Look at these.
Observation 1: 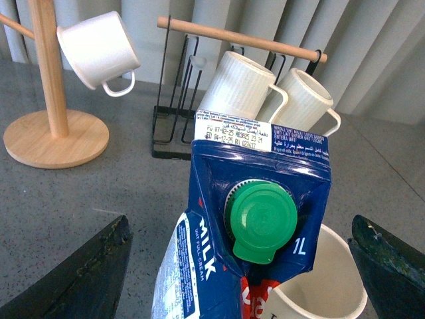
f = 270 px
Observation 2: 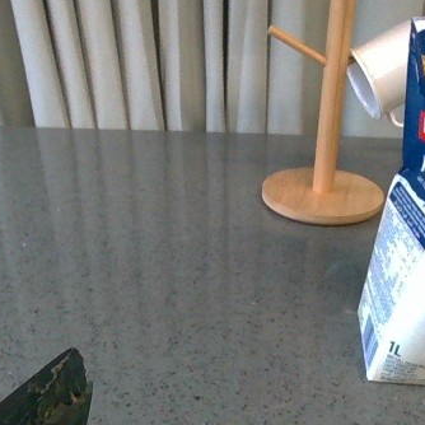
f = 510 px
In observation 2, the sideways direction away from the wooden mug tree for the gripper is left.
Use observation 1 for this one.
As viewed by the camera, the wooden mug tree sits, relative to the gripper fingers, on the left.
